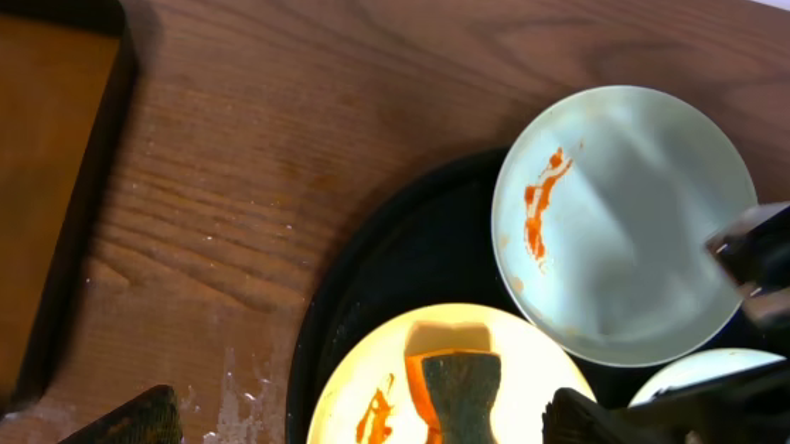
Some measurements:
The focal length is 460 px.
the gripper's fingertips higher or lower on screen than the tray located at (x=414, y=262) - lower
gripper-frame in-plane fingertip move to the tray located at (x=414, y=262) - right: 3.4 cm; down: 7.2 cm
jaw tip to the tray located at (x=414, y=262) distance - 22.0 cm
